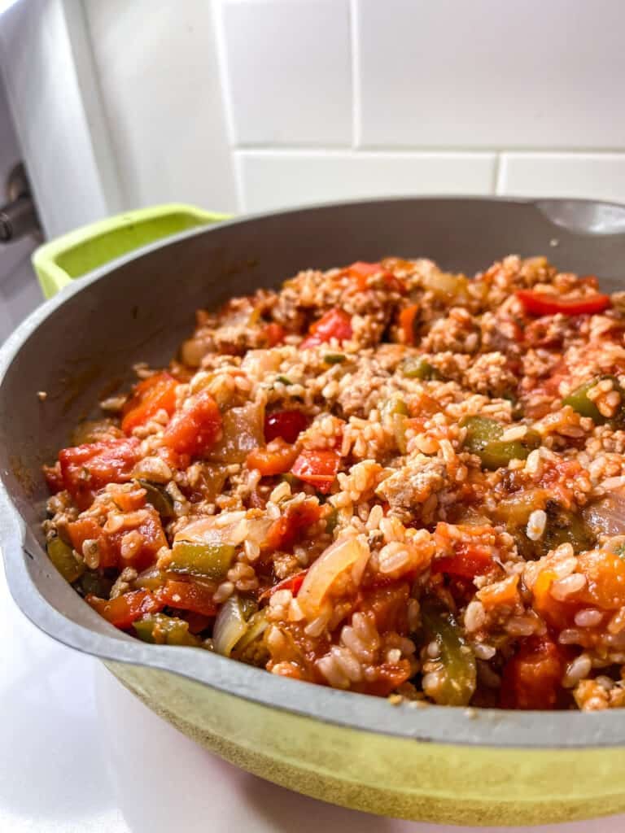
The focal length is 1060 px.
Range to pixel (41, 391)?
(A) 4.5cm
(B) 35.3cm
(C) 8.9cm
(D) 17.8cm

(B) 35.3cm

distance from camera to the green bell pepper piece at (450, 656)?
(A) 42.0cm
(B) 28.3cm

(B) 28.3cm

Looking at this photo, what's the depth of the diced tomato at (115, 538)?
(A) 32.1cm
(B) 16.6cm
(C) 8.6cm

(A) 32.1cm

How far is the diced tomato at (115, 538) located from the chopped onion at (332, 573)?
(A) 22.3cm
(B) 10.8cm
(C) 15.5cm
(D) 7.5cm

(D) 7.5cm

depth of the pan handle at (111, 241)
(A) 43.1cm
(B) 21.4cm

(A) 43.1cm

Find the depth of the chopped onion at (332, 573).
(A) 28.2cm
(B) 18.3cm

(A) 28.2cm

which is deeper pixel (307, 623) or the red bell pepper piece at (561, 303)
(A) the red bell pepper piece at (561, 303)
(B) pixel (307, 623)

(A) the red bell pepper piece at (561, 303)

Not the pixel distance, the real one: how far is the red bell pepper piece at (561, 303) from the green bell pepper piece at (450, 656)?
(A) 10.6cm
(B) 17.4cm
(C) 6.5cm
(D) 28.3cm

(B) 17.4cm

